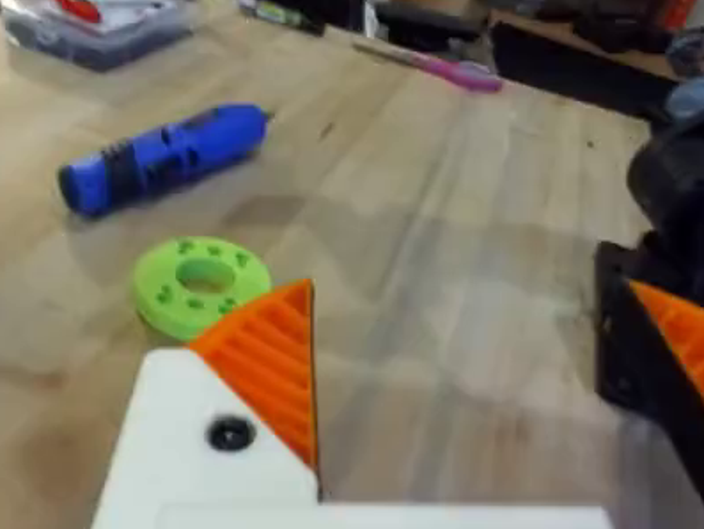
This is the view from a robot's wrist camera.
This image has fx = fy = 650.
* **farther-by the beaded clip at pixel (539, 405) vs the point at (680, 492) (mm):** not found
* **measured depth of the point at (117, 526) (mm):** 94
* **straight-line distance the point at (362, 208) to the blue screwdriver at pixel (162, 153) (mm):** 176
